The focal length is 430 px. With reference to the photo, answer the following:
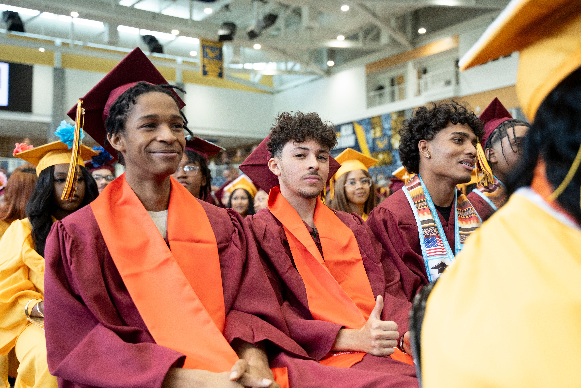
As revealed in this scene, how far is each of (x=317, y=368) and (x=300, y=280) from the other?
1.73 feet

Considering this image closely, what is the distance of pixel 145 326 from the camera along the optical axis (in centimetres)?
179

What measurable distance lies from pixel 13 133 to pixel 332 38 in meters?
14.3

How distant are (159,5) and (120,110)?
15.6 meters

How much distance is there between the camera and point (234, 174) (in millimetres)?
10320

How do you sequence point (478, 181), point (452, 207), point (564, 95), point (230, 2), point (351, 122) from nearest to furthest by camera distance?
1. point (564, 95)
2. point (452, 207)
3. point (478, 181)
4. point (230, 2)
5. point (351, 122)

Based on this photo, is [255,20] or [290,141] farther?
[255,20]

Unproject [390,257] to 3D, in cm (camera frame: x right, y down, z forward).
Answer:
(63, 40, 270)

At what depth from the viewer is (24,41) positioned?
637 inches

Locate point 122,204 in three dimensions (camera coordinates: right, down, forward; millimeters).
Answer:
(-780, 50, 2000)

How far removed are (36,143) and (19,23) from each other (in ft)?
26.0

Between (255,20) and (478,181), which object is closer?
(478,181)

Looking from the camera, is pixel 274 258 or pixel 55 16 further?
pixel 55 16

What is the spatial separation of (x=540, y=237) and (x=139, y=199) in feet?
5.68

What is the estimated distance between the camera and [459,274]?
0.85m

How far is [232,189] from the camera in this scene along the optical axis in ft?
21.5

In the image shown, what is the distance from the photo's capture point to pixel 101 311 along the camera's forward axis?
172 cm

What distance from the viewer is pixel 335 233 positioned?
2516 millimetres

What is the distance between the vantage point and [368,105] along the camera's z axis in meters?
17.9

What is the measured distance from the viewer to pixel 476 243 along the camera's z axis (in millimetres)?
860

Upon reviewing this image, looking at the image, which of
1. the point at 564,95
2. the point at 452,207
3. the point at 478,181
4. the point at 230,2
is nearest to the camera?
the point at 564,95

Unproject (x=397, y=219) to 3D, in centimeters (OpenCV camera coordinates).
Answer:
(69, 16, 279)

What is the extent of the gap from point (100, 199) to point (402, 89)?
1646 centimetres
